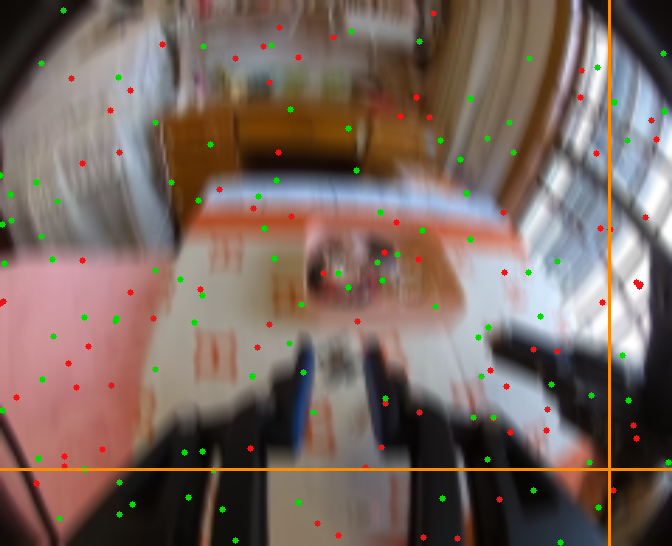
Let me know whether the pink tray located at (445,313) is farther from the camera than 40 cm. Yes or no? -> no
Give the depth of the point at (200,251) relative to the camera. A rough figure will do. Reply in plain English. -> Along the camera's viewing axis, the point at (200,251) is 32 cm out.
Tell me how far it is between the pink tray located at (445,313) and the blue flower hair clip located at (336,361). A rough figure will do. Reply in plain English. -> The segment joining the pink tray located at (445,313) and the blue flower hair clip located at (336,361) has a length of 18 cm.
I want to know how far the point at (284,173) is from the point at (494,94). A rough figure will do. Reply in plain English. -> The actual distance between the point at (284,173) and the point at (494,94) is close to 97 cm.
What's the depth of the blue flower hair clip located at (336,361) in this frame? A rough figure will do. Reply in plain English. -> Looking through the camera, the blue flower hair clip located at (336,361) is about 13 cm away.
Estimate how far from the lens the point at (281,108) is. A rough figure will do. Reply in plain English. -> The camera is separated from the point at (281,108) by 74 cm.
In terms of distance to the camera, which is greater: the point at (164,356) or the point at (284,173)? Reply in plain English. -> Depth comparison of the point at (164,356) and the point at (284,173): the farther is the point at (284,173).
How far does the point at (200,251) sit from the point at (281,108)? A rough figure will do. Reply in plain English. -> The direct distance between the point at (281,108) and the point at (200,251) works out to 71 cm.
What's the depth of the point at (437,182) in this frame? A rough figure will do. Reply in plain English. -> From the look of it, the point at (437,182) is 81 cm from the camera.
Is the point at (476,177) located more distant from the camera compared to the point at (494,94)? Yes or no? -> yes
